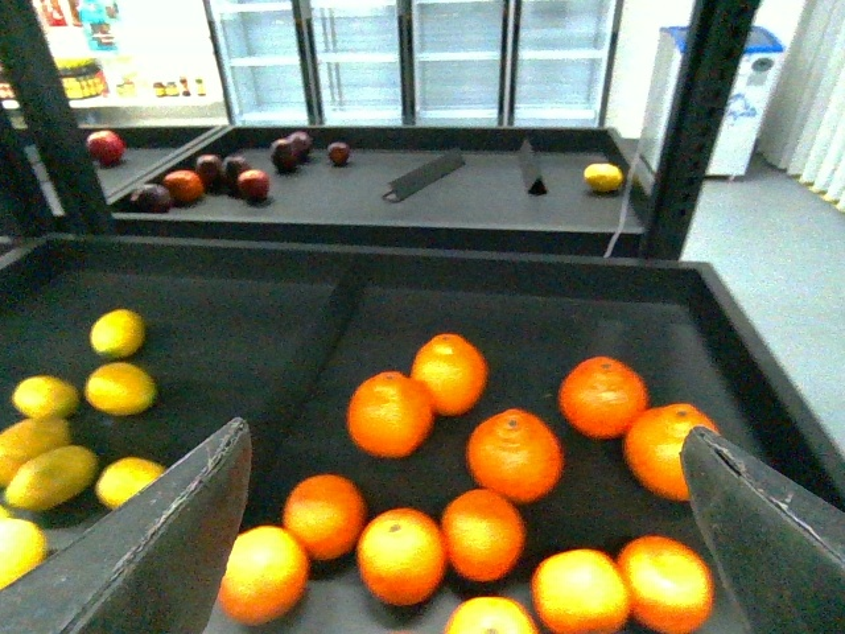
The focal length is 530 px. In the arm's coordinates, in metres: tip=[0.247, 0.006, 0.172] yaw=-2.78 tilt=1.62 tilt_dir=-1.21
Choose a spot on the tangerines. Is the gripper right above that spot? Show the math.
Tangerines: at (516, 452)
Spot straight below the gripper: below the image
Error right in the image ~ 0.074 m
Error up in the image ~ 0.327 m
Image right, in the arm's axes = (cos(yaw), sin(yaw)) = (cos(-2.78), sin(-2.78)) = (-0.935, -0.354)
Image up, in the arm's axes = (-sin(yaw), cos(yaw)) = (0.354, -0.935)
Move = error right * image right + error up * image up = 0.074 * (-0.935, -0.354) + 0.327 * (0.354, -0.935) = (0.047, -0.332) m
Goal = tip + move = (0.247, 0.006) + (0.047, -0.332) = (0.294, -0.326) m
Length of the move = sqrt(0.047**2 + (-0.332)**2) = 0.335 m
Lined up (within 0.02 m)? 0.335 >= 0.02, so no
